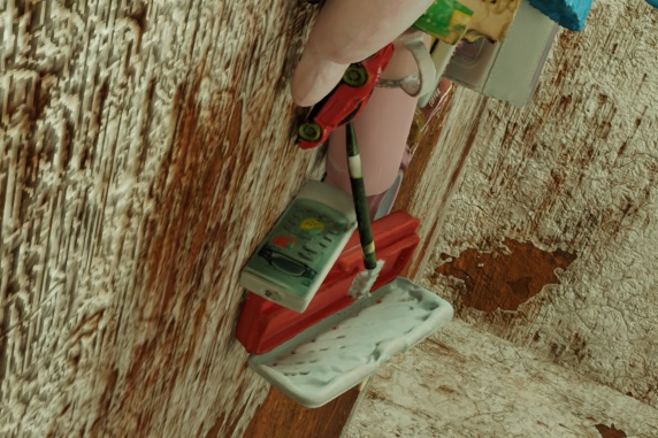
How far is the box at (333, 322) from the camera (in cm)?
89.8
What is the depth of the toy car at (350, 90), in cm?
75.0
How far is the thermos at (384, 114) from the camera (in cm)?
84.4
